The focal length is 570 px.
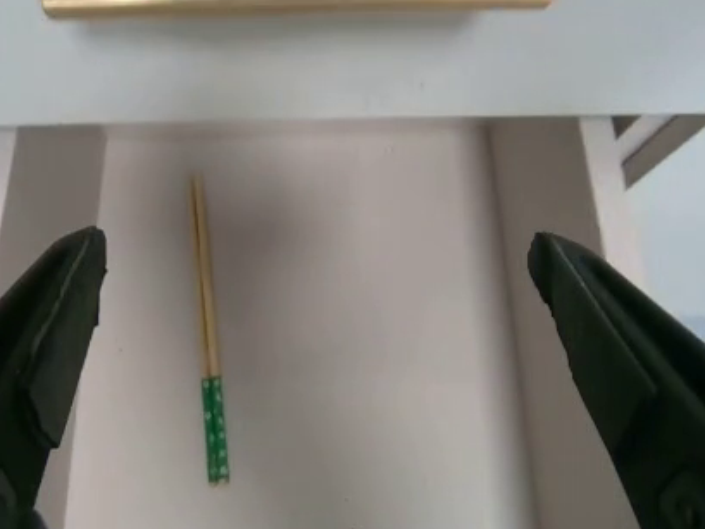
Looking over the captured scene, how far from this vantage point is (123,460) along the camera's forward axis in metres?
0.400

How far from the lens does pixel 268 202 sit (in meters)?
0.460

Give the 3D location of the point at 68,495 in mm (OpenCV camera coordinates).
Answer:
(-204, 167, 385)

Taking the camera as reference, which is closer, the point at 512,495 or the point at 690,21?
the point at 690,21

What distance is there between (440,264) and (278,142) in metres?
0.165

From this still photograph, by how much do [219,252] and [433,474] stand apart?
0.233 metres

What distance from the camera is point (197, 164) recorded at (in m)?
0.458

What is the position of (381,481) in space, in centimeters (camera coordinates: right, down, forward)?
(2.0, 15.7, 41.4)

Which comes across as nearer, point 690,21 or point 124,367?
point 690,21

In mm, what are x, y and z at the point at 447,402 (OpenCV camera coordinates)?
(69, 103, 434)

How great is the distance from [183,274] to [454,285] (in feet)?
0.704

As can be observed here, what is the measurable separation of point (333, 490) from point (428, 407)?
0.092 metres

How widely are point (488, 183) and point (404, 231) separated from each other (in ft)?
0.256

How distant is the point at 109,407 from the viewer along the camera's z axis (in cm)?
40.7

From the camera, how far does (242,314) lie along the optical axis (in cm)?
44.2

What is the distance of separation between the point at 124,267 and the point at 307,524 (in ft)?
0.777

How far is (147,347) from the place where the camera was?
0.425 metres

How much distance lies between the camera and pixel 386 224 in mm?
460

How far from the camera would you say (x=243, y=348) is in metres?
0.436

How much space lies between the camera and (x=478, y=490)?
1.366 feet

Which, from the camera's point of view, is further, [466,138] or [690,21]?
[466,138]
